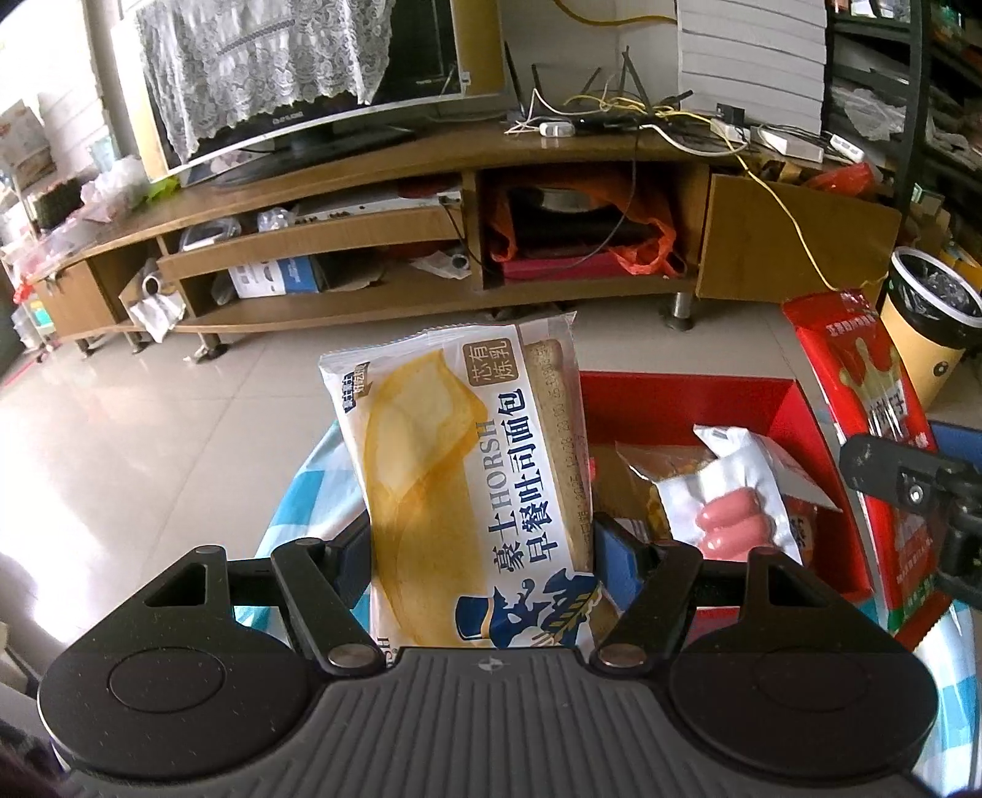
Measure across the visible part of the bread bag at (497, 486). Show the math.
Actual size ≈ 7.0 cm
Edges: (365, 501), (590, 476)
Apparent size = √((590 - 365)² + (501 - 476)²) = 226 px
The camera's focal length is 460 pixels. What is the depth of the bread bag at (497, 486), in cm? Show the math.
Distance from the camera = focal length × actual size / apparent size = 460 × 7.0 / 226 = 14.2 cm
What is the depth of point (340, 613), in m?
0.072
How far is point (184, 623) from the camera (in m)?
0.058
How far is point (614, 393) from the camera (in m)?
0.333
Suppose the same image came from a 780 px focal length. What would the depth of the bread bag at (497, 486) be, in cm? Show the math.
Distance from the camera = focal length × actual size / apparent size = 780 × 7.0 / 226 = 24.2 cm
